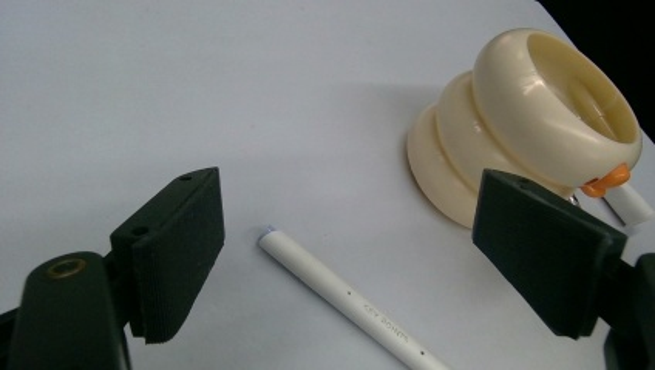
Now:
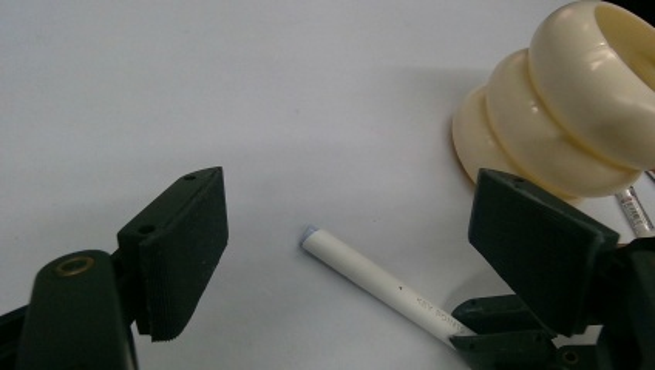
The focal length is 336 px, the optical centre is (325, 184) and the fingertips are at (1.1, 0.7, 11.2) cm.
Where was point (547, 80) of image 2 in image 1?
[488, 102]
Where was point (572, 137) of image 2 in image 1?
[511, 157]
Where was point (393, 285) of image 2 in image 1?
[342, 290]
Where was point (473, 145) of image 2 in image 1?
[425, 161]
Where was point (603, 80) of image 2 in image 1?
[533, 104]
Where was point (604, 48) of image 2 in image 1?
[534, 74]
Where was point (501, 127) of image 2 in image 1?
[449, 144]
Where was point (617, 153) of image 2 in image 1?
[550, 172]
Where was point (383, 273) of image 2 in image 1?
[334, 277]
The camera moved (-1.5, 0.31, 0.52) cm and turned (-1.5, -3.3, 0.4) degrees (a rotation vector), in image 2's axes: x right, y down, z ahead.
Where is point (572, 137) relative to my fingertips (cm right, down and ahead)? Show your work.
Match in image 1: (511, 157)
Lens distortion: small
Corrected for the turn = (511, 157) rotated by (1.5, 3.3, -0.4) degrees = (537, 146)
Parallax in x = 537 − 572 = -35 px
Pixels from centre = 537 − 325 = 212 px
Depth = (focal length × move right − pixels from centre × move ahead) ÷ parallax = (336 × (-1.5) − 212 × 0.52) ÷ (-35) = (-504 − 110.24) ÷ (-35) = -614.24 ÷ (-35) = 17.5 cm
Right of the camera = (x − centre x) × depth ÷ focal length = (572 − 325) × 17.5 ÷ 336 = 12.9 cm
Down from the camera = (y − centre y) × depth ÷ focal length = (137 − 184) × 17.5 ÷ 336 = -2.4 cm
From the fingertips = (right, down, depth) − fingertips = (12.9, -2.4, 17.5) − (1.1, 0.7, 11.2) = (11.8, -3.1, 6.3) cm
Between the fingers? no
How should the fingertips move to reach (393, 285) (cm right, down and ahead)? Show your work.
Match in image 1: (342, 290)
Lens distortion: small
Corrected for the turn = (342, 290) rotated by (1.5, 3.3, -0.4) degrees = (362, 281)
Parallax in x = 362 − 393 = -31 px
Pixels from centre = 362 − 325 = 37 px
Depth = (focal length × move right − pixels from centre × move ahead) ÷ parallax = (336 × (-1.5) − 37 × 0.52) ÷ (-31) = (-504 − 19.24) ÷ (-31) = -523.24 ÷ (-31) = 16.9 cm
Right of the camera = (x − centre x) × depth ÷ focal length = (393 − 325) × 16.9 ÷ 336 = 3.4 cm
Down from the camera = (y − centre y) × depth ÷ focal length = (285 − 184) × 16.9 ÷ 336 = 5.1 cm
From the fingertips = (right, down, depth) − fingertips = (3.4, 5.1, 16.9) − (1.1, 0.7, 11.2) = (2.3, 4.4, 5.7) cm
Between the fingers? no
